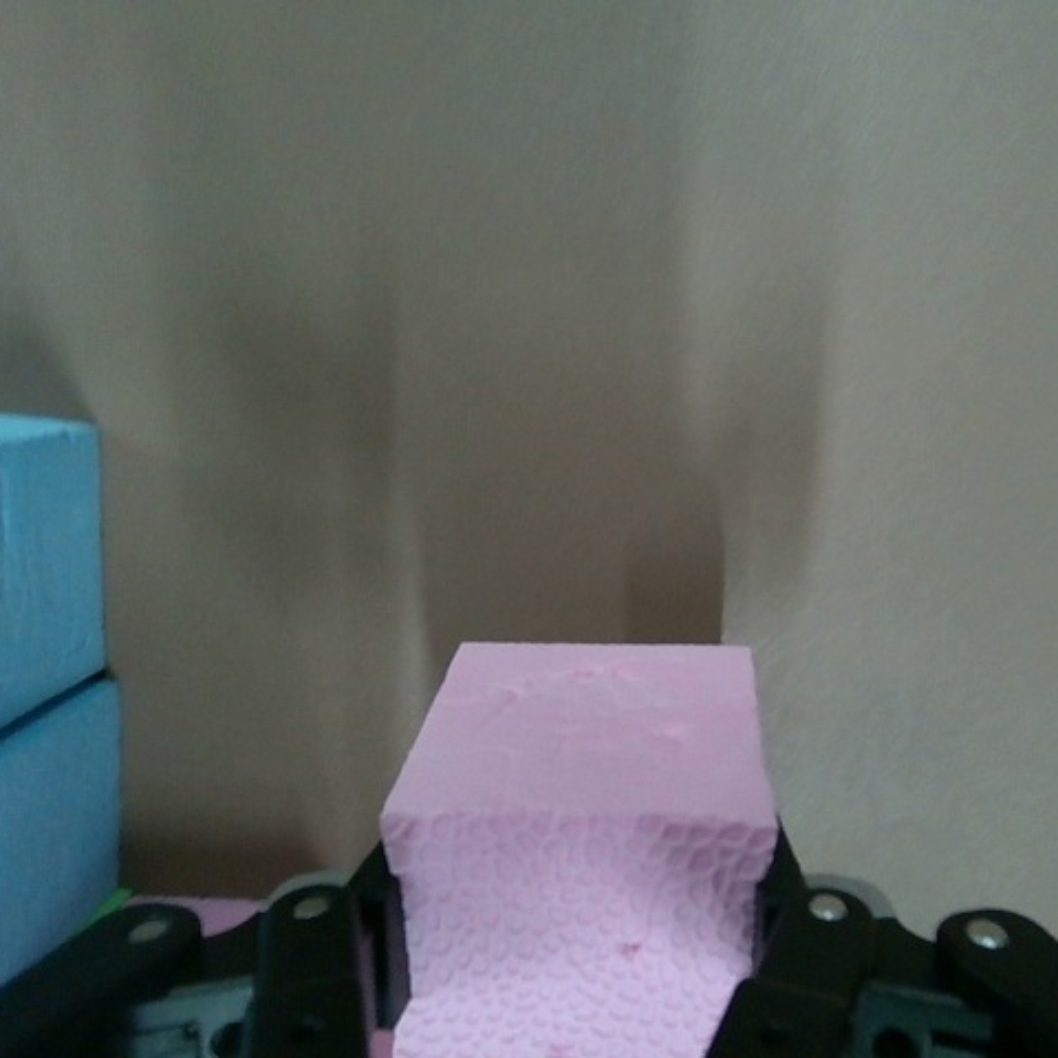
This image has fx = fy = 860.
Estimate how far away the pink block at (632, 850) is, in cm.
12.4
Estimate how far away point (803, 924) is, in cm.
11.1
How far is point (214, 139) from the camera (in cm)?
18.1
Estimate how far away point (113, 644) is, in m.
0.206
